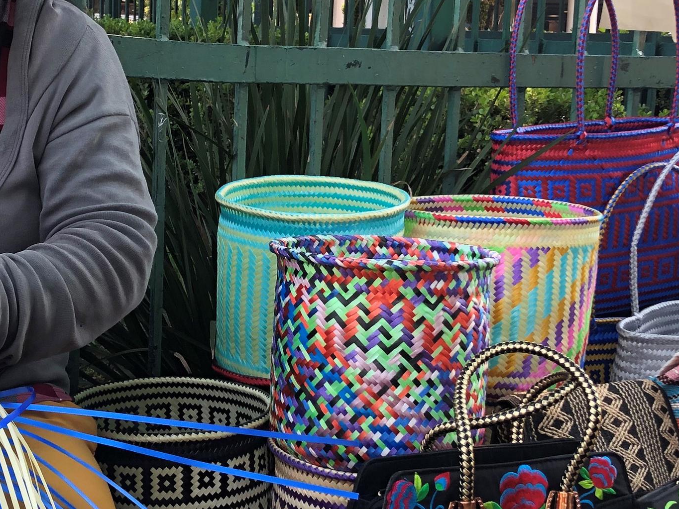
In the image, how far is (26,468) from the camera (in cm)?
120

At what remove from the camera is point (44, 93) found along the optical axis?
150cm

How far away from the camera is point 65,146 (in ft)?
4.89

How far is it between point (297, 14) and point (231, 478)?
1.54 metres

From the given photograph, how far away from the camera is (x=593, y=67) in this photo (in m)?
2.78

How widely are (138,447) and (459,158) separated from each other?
1876mm

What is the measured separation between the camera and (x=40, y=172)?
4.94 feet

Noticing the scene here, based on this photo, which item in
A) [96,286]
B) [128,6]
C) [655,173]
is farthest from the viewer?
[128,6]

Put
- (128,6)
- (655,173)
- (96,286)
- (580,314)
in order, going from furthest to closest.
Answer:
1. (128,6)
2. (655,173)
3. (580,314)
4. (96,286)

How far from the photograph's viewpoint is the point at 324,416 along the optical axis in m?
1.67

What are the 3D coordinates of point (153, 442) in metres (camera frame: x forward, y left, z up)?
(1.63, 0.30, -0.30)

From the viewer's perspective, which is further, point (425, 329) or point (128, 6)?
point (128, 6)

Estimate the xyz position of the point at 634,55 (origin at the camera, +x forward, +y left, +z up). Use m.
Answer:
(2.87, -0.80, 0.55)

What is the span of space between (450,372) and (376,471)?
0.91 feet

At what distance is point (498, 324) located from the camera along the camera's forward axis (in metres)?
2.03

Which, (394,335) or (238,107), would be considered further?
(238,107)

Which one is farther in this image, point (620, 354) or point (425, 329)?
point (620, 354)

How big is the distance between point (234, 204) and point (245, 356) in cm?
30

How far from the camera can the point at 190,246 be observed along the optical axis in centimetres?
234

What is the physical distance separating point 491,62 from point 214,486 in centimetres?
133

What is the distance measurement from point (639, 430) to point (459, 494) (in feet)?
1.38

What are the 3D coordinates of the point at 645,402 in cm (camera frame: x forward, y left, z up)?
(175, -49, -24)

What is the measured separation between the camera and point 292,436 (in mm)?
1152
